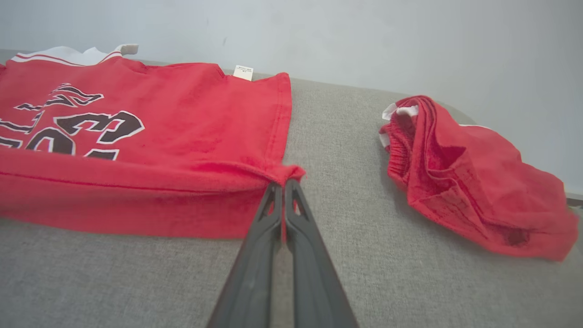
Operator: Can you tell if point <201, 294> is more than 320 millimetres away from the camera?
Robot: no
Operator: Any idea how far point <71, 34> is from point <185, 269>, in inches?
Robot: roughly 27.5 inches
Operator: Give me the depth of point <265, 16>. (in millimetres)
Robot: roughly 437 millimetres
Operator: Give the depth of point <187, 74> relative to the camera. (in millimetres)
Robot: roughly 281 millimetres
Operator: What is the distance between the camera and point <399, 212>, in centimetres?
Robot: roughly 18.3 centimetres
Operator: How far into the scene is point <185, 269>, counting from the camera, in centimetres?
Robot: roughly 13.8 centimetres
